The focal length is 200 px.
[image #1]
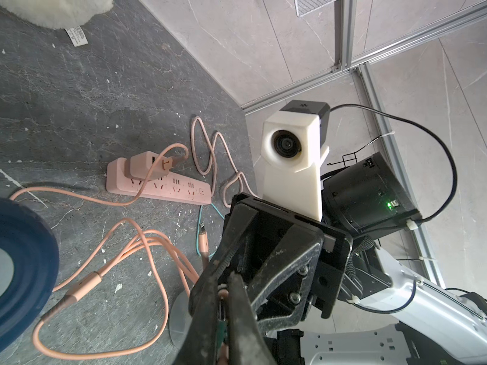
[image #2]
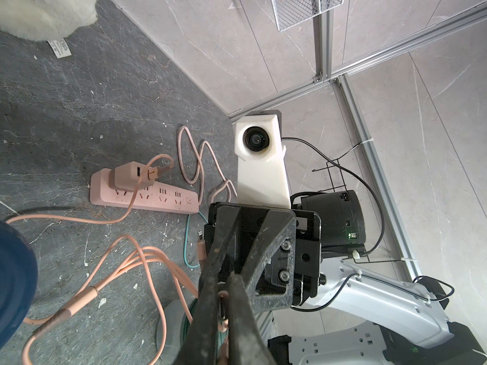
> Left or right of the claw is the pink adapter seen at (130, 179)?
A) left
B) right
A
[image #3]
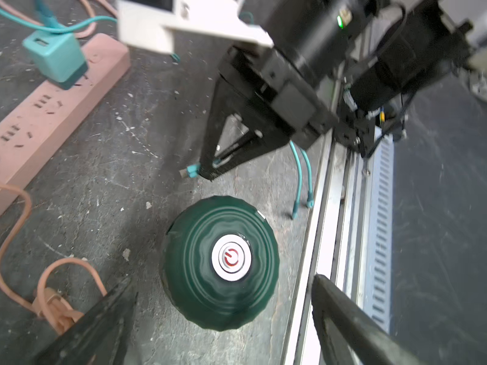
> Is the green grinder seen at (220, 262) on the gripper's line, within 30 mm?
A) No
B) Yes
B
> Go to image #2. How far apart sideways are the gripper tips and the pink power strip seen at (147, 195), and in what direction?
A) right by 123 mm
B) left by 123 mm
B
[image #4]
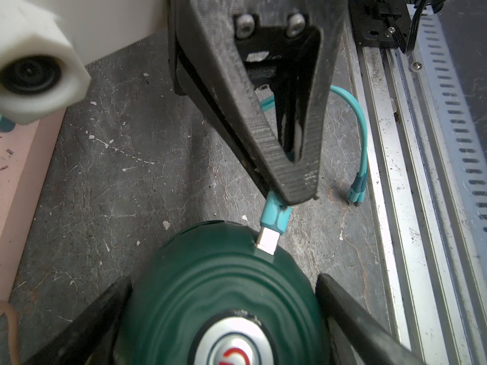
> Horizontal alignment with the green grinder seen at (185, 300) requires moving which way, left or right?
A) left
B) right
A
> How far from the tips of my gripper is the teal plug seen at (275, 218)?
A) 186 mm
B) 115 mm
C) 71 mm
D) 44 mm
D
